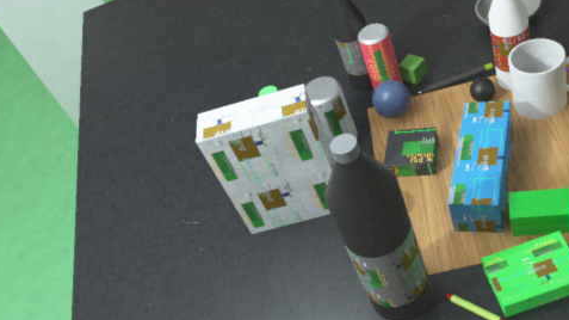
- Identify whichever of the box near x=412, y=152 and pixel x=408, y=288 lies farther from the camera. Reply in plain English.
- As for the box near x=412, y=152 and pixel x=408, y=288, the farther away is the box near x=412, y=152.
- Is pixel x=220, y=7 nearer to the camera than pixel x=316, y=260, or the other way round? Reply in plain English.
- Between pixel x=220, y=7 and pixel x=316, y=260, the nearer to the camera turns out to be pixel x=316, y=260.
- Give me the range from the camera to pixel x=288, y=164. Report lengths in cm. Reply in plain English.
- Pixel x=288, y=164 appears at a camera distance of 101.8 cm.
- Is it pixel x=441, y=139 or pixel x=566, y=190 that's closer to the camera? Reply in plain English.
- Between pixel x=441, y=139 and pixel x=566, y=190, the one that comes first in depth is pixel x=566, y=190.
